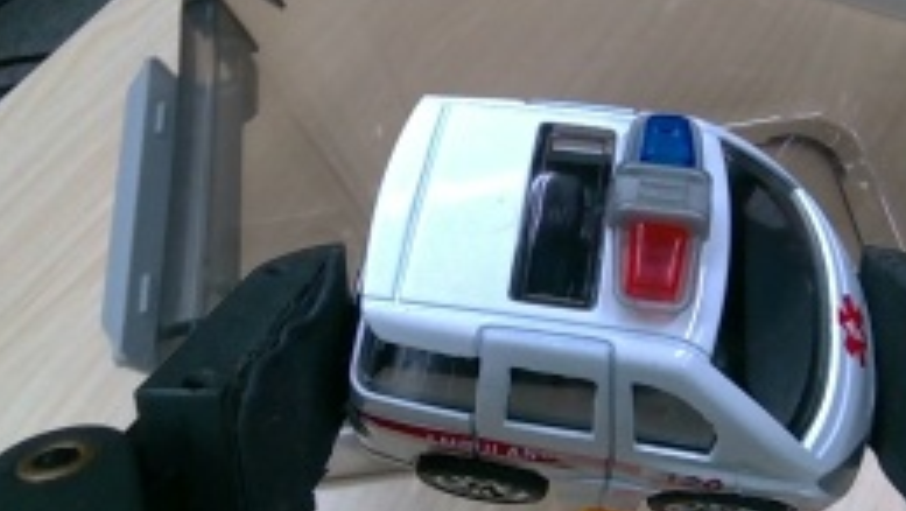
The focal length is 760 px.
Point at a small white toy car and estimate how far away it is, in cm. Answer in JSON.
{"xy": [613, 348], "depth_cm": 8.1}
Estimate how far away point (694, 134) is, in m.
0.090
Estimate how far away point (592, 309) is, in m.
0.083
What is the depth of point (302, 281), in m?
0.087
